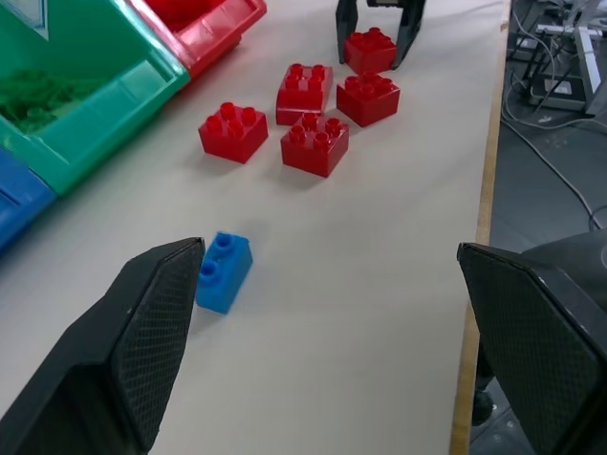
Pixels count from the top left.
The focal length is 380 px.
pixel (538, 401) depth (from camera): 0.07 m.
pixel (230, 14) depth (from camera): 0.30 m.
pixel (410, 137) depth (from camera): 0.25 m.
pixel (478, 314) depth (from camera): 0.09 m.
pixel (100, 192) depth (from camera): 0.24 m.
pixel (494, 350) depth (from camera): 0.08 m.
